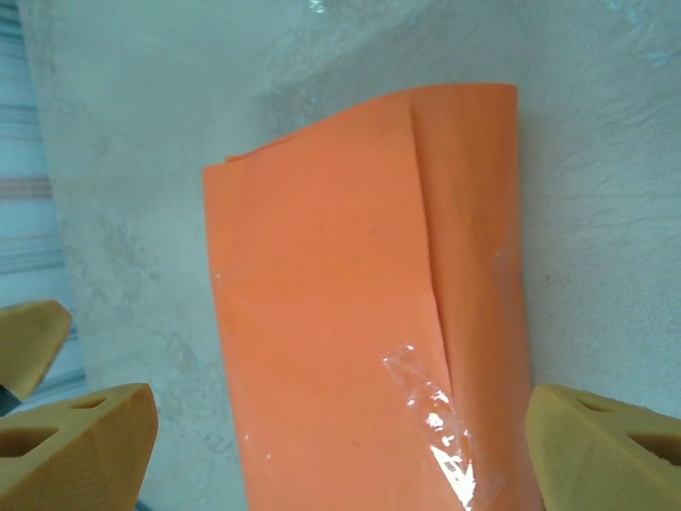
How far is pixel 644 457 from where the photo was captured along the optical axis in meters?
0.063

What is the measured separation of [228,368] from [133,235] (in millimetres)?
280

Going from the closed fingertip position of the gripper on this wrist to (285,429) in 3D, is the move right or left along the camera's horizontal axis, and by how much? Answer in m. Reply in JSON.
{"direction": "left", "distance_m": 0.027}

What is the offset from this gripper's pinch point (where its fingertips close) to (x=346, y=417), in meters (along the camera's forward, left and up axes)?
(0.086, -0.003, -0.037)

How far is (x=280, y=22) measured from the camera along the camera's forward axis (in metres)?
0.270

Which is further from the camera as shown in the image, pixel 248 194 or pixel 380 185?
pixel 248 194

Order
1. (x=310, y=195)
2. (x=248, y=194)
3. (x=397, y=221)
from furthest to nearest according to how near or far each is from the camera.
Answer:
1. (x=248, y=194)
2. (x=310, y=195)
3. (x=397, y=221)

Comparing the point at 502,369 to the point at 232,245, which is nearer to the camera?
the point at 502,369

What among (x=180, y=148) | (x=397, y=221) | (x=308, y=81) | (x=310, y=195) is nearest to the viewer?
(x=397, y=221)

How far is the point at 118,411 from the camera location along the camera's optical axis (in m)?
0.081

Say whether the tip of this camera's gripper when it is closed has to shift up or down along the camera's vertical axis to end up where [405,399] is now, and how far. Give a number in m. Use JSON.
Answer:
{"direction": "down", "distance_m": 0.022}

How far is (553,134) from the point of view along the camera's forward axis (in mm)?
178

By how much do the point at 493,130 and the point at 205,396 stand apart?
1.181 feet

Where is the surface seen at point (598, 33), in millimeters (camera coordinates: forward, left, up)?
(163, -102, 86)

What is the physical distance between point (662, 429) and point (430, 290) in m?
0.080

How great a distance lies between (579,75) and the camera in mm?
169

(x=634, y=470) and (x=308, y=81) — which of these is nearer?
(x=634, y=470)

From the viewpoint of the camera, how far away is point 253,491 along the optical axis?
9.27 inches

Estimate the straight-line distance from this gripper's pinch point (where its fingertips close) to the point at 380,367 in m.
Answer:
0.073

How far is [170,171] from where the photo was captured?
0.382 m

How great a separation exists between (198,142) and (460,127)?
263 mm

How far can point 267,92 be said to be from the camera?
0.940 ft

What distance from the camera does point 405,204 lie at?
14.6 centimetres

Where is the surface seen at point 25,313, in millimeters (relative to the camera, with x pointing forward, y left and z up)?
(236, 178, -34)

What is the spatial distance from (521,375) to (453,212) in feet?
0.273

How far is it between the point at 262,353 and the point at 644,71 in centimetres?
20.2

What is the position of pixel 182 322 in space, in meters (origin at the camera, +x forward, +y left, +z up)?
(0.409, 0.152, -0.068)
